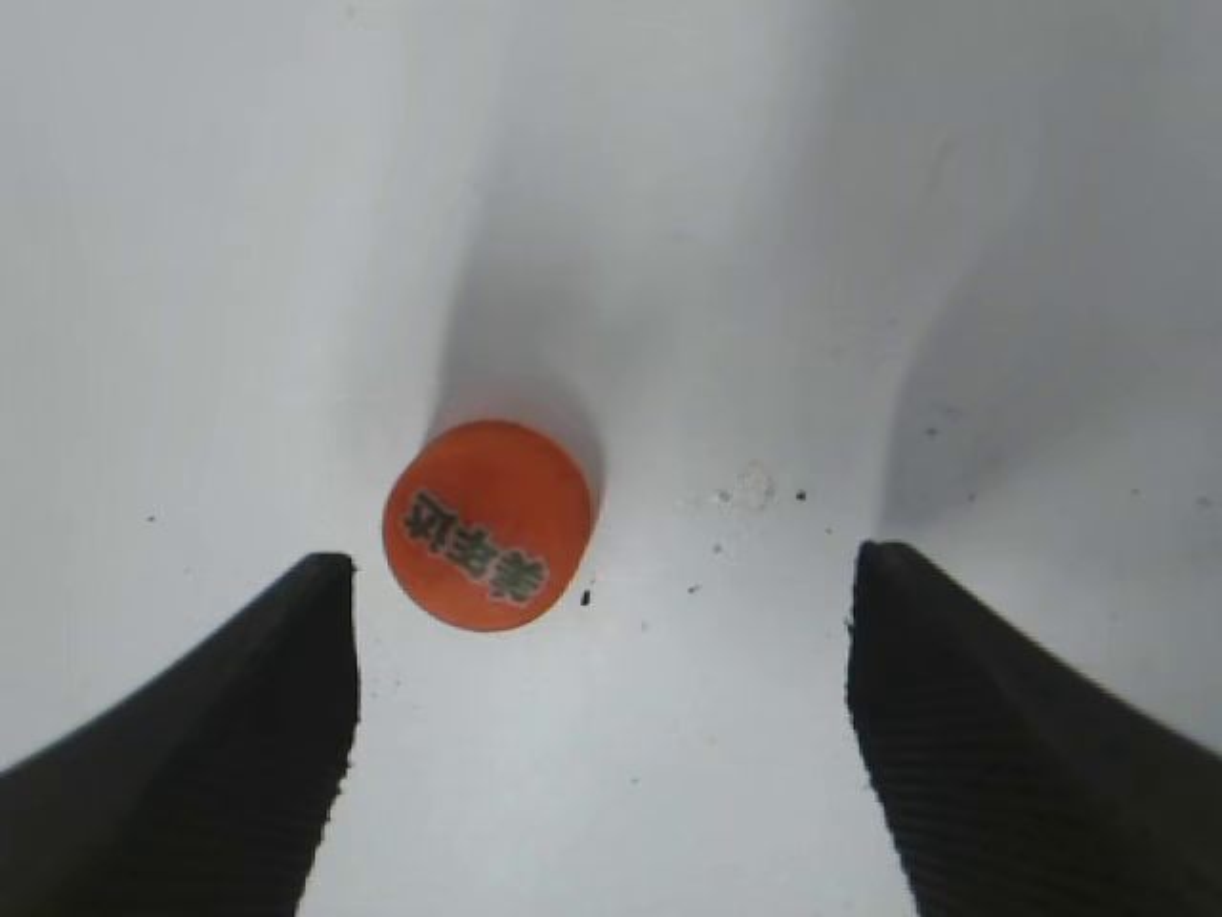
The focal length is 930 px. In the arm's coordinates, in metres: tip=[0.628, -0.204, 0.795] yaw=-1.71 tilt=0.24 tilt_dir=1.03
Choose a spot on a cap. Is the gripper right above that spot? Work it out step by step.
Cap: at (487, 522)
Where the gripper would land: (623, 578)
Offset right in the picture ~ -0.016 m
Offset up in the picture ~ 0.013 m
Picture right, in the arm's axes = (cos(yaw), sin(yaw)) = (cos(-1.71), sin(-1.71)) = (-0.139, -0.990)
Picture up, in the arm's axes = (-sin(yaw), cos(yaw)) = (0.990, -0.139)
Move = offset right * picture right + offset up * picture up = -0.016 * (-0.139, -0.990) + 0.013 * (0.990, -0.139) = (0.015, 0.014) m
Goal = tip + move = (0.628, -0.204) + (0.015, 0.014) = (0.643, -0.190) m
Length of the move = sqrt(0.015**2 + 0.014**2) = 0.021 m
Lined up (within 0.02 m)? 0.021 >= 0.02, so no
